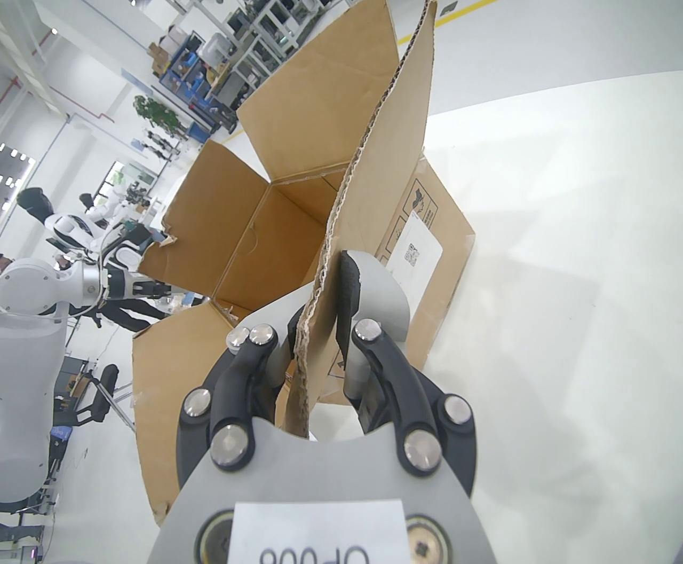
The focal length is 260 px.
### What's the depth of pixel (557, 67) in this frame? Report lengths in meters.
1.079 m

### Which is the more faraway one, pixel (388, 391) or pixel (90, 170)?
Pixel (90, 170)

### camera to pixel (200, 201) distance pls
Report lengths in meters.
0.371 m

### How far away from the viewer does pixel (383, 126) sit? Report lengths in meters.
0.122 m

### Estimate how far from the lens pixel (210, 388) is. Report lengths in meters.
0.073 m

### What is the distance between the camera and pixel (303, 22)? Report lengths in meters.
3.925 m

